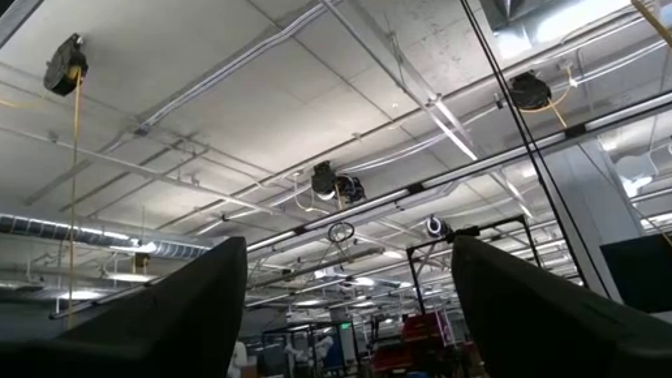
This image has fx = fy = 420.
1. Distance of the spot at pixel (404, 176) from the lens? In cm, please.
439.6 cm
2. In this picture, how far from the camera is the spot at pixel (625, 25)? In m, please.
2.976 m
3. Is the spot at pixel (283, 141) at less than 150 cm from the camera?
Nope
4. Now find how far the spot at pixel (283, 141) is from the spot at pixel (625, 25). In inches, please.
101.1 in
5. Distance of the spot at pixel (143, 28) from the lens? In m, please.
2.123 m
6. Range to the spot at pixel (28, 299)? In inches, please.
175.0 in
